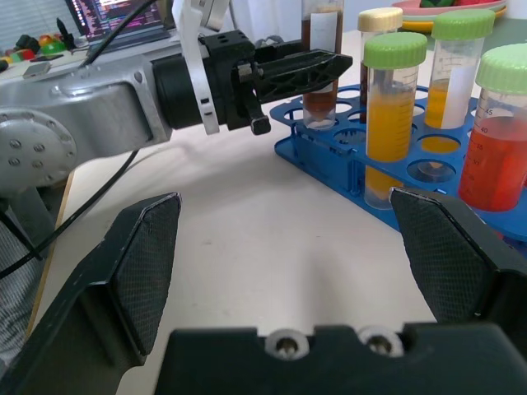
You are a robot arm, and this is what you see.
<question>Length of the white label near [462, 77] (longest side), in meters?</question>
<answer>0.043 meters.</answer>
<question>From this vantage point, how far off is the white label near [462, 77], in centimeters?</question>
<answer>21.7 centimeters.</answer>
